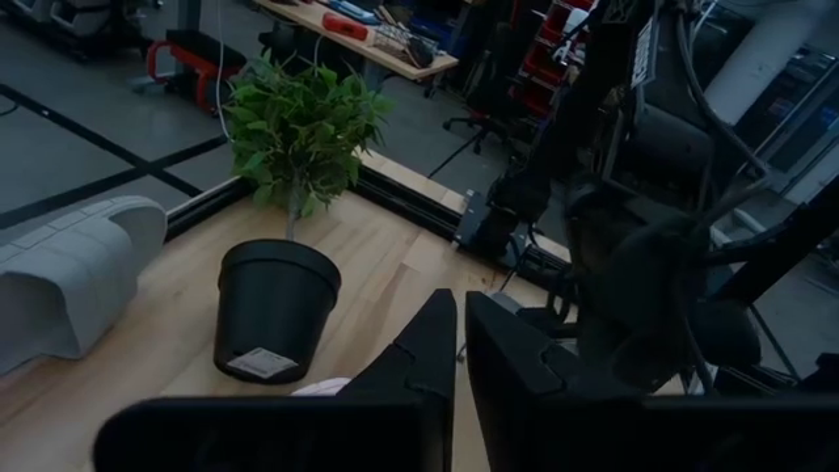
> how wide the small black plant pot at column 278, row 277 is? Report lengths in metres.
0.095 m
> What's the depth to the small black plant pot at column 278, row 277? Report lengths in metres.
0.380 m
